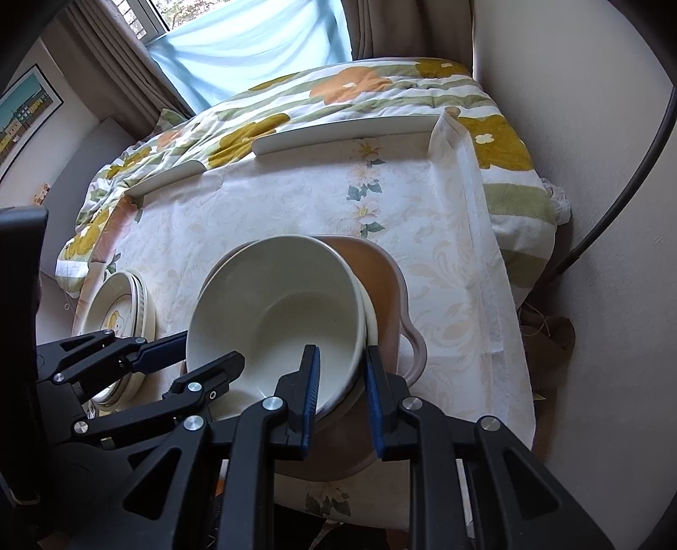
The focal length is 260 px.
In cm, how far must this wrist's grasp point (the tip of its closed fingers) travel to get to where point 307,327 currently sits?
3.0

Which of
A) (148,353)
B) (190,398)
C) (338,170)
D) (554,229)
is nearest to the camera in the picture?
(190,398)

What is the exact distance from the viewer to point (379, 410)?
0.072 metres

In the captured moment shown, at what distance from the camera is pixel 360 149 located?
0.274 metres

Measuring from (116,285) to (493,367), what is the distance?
41.9cm

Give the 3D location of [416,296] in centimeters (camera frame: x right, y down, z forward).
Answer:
(5.9, 0.6, 19.5)

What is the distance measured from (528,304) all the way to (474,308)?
48.2 centimetres

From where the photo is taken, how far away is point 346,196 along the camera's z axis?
0.834 ft

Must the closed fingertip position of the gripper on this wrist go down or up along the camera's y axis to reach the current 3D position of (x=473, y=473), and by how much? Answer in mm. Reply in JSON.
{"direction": "down", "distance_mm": 17}

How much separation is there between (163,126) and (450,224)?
1.761 meters

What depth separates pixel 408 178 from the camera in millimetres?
244

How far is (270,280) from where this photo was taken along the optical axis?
149 mm

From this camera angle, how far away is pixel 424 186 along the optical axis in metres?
0.235

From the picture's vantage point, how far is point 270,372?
14.8 centimetres

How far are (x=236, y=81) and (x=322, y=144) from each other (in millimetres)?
1377

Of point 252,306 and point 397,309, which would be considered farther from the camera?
point 252,306

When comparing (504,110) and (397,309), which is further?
(504,110)

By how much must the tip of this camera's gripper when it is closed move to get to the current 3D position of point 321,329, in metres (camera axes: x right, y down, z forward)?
(-0.011, -0.014, 0.013)

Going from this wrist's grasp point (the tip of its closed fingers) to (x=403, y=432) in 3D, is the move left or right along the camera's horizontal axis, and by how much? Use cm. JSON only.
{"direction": "right", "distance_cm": 1.8}

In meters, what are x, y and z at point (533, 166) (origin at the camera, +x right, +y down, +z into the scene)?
(0.422, -0.266, 0.403)

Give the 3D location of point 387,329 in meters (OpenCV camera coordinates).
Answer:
(0.024, 0.021, 0.131)

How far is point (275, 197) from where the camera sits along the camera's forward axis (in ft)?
0.921

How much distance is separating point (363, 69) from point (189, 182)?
810mm

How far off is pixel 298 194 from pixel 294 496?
28.9cm

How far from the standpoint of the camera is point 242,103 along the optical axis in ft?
2.750

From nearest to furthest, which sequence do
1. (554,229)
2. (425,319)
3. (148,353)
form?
(148,353) < (425,319) < (554,229)

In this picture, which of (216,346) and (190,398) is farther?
(216,346)
